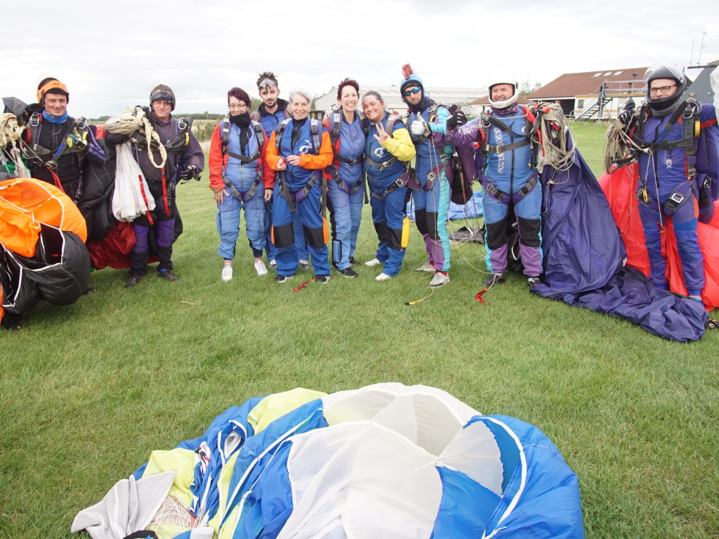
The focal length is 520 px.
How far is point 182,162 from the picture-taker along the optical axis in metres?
5.32

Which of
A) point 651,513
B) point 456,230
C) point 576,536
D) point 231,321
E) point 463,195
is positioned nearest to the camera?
point 576,536

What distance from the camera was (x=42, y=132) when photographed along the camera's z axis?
4503 mm

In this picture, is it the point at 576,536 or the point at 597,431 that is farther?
the point at 597,431

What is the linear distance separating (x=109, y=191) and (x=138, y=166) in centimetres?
36

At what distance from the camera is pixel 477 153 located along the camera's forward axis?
5.02m

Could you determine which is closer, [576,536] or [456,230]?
[576,536]

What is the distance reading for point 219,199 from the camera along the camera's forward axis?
526 cm

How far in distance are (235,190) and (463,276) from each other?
2.49 meters

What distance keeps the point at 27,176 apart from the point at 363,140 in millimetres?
3131

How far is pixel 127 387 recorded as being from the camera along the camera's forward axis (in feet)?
11.0

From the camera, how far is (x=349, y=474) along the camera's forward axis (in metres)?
1.96

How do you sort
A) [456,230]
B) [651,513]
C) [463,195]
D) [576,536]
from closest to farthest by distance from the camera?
[576,536] < [651,513] < [463,195] < [456,230]

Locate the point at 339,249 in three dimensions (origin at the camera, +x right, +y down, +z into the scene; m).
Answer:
(-0.23, -0.21, 5.60)

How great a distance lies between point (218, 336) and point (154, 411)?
3.45ft

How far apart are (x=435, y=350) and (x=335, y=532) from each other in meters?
2.22

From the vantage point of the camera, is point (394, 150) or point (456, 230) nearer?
point (394, 150)

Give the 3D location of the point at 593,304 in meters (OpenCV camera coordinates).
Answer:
(1.94, 0.29, 4.50)

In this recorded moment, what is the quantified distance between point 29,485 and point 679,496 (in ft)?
10.0

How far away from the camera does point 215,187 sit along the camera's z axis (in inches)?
205

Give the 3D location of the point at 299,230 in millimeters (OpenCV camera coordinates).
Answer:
(-650, -418, 5568)

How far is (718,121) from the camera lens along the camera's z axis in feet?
12.9

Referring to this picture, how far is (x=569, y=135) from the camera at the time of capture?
4.79m
